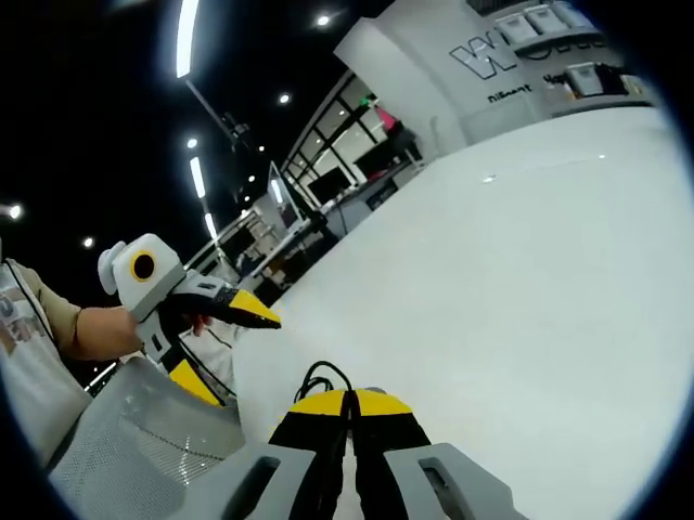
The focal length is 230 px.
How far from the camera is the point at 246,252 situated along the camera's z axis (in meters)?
3.212

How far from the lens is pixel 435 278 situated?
0.247 m

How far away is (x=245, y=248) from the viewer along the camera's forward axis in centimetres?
312.3

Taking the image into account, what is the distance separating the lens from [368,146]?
306.1 centimetres

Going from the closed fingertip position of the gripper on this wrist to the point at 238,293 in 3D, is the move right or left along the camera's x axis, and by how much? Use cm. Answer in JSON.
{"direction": "left", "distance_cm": 10.2}

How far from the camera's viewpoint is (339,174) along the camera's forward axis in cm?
252.1

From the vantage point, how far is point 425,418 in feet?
0.402

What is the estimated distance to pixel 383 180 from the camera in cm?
202.9

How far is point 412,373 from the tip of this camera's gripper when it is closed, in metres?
0.060

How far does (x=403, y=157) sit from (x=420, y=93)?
2.393 ft

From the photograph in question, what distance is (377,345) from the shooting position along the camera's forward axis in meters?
0.218

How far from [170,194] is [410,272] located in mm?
3328

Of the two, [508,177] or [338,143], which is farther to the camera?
[338,143]

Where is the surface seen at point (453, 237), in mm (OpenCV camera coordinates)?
(144, -51, 293)

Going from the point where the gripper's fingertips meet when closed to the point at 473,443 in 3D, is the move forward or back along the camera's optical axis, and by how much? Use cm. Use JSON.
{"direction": "back", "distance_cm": 3.8}

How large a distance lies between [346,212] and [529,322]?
6.591ft

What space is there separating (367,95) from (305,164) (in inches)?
77.98

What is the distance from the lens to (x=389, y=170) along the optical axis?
2.074m

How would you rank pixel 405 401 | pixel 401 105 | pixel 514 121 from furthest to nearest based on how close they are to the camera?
pixel 401 105, pixel 514 121, pixel 405 401

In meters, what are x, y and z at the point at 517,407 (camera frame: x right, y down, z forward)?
(0.094, 0.075, 0.087)

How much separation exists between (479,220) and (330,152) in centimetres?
388.8

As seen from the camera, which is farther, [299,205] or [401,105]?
[401,105]

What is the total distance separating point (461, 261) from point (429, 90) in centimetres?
197.4

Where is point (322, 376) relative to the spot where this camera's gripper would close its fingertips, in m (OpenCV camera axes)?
(-0.033, 0.047, 0.101)

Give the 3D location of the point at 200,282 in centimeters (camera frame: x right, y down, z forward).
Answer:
(-14.8, 0.7, 19.3)

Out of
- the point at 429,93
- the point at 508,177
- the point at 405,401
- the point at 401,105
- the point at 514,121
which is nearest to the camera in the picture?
the point at 405,401

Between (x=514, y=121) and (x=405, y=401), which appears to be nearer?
(x=405, y=401)
